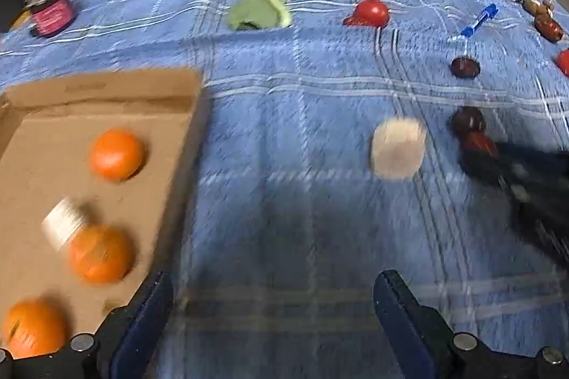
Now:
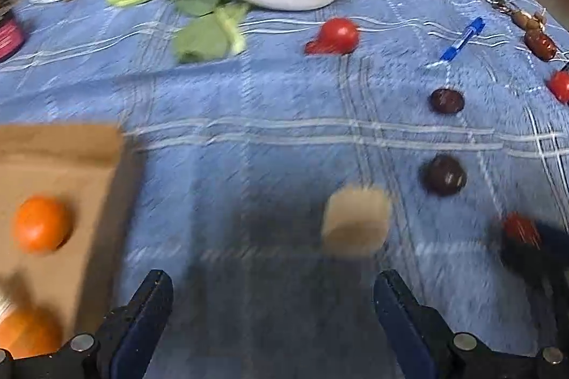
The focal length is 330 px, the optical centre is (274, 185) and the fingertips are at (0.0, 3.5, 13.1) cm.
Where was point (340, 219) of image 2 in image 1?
[384, 144]
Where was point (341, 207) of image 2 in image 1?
[384, 135]
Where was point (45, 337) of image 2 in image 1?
[120, 248]
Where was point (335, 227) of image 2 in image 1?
[380, 151]
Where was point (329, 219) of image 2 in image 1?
[375, 146]
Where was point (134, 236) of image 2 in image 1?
[205, 165]
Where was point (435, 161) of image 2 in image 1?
[458, 112]
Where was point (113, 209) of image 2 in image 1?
[191, 139]
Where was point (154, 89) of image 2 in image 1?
[214, 52]
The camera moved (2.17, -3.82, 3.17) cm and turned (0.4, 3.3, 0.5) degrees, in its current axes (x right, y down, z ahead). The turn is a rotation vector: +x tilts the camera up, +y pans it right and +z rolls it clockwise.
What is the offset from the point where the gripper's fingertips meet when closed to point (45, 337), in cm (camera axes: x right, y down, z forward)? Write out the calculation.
Match in image 1: (120, 248)
Lens distortion: too large to triangulate
Depth: about 11.7 cm
Right of the camera: about -10.9 cm
Down from the camera: about 7.3 cm
Offset = (right, down, depth) - fingertips = (-10.9, 7.3, 11.7) - (0.0, 3.5, 13.1) = (-10.9, 3.8, -1.4) cm
Would the fingertips close on that exact spot? no
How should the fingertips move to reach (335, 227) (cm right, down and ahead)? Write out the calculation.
Match in image 1: (380, 151)
Lens distortion: small
Corrected for the turn = (380, 151) rotated by (-0.4, -3.3, -0.5) degrees = (359, 153)
Shift in y = 153 - 227 = -74 px
Pixels from centre = 153 - 185 = -32 px
Depth = (focal length * move down - pixels from centre * move ahead) / shift = (330 * (-3.82) - (-32) * 3.17) / (-74) = (-1260.6 - (-101.44)) / (-74) = -1159.16 / (-74) = 15.7 cm
Right of the camera = (x - centre x) * depth / focal length = (335 - 274) * 15.7 / 330 = 2.9 cm
Down from the camera = (y - centre y) * depth / focal length = (227 - 185) * 15.7 / 330 = 2.0 cm
Offset = (right, down, depth) - fingertips = (2.9, 2.0, 15.7) - (0.0, 3.5, 13.1) = (2.9, -1.5, 2.6) cm
Would the fingertips close on that exact spot? no
